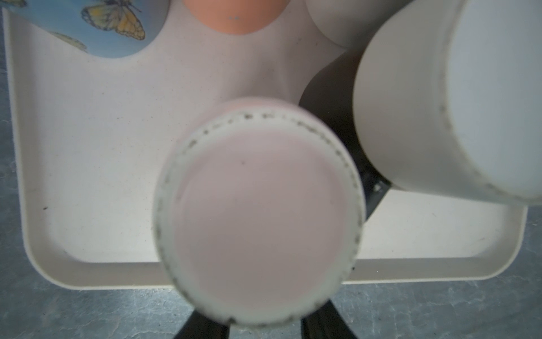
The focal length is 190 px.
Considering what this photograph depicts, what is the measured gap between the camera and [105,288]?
0.441 feet

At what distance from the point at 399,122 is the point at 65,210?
208mm

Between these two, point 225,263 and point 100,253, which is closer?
point 225,263

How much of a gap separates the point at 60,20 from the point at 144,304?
0.182 metres

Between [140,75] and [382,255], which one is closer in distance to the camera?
[140,75]

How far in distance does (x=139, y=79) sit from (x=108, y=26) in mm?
33

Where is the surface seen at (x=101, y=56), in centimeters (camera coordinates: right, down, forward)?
(-10.8, -7.0, 12.5)

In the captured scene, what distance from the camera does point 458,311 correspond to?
178mm

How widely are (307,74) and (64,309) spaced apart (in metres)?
0.256

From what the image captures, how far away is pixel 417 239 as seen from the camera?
0.163 meters

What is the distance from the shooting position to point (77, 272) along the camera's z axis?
138 millimetres

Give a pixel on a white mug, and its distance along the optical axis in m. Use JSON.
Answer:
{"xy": [439, 102], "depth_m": 0.047}

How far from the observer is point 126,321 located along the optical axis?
0.154 meters

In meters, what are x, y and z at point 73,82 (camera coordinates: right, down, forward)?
(-0.132, -0.055, 0.129)

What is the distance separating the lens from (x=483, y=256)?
16.8 centimetres

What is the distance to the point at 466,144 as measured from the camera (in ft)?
0.158

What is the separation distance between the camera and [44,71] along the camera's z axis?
0.127 m
